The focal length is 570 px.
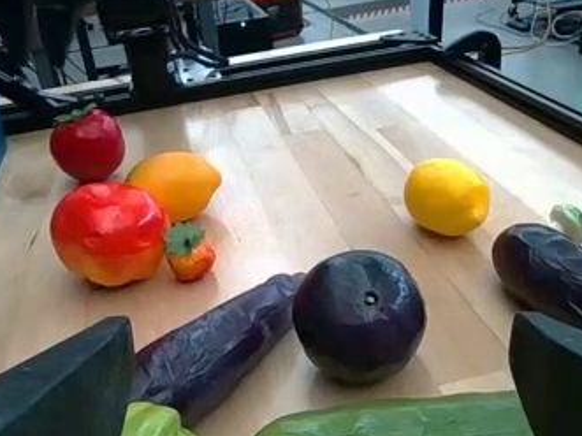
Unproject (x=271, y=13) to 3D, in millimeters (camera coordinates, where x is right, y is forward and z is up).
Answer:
(-81, 2329, 819)

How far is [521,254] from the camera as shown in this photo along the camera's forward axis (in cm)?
33.5

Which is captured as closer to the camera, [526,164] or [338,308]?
[338,308]

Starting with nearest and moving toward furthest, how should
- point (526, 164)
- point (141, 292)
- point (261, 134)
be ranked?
1. point (141, 292)
2. point (526, 164)
3. point (261, 134)

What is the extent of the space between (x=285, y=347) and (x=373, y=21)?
295.0cm

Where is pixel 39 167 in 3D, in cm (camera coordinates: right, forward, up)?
(-26.2, 58.1, 5.2)

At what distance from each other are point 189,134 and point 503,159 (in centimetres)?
32.1

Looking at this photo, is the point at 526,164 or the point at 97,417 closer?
the point at 97,417

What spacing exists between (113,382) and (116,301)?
29.2 cm

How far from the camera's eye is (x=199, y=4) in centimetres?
174.8

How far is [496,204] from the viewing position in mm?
440

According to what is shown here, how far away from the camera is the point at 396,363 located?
11.14 inches

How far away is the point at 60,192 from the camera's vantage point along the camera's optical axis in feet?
1.73

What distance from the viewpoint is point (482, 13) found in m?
3.01

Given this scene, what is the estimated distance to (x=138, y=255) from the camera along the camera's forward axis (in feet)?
1.22

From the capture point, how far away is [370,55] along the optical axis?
779 mm

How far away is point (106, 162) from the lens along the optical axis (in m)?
0.53

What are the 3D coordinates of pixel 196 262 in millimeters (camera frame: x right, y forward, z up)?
(-64, 377, -30)

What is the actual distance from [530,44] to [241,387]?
2705 millimetres

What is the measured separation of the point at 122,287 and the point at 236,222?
10.7 centimetres

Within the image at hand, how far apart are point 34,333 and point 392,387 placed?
0.728 feet

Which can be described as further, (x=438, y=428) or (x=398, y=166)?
(x=398, y=166)

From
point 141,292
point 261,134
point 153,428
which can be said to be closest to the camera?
point 153,428
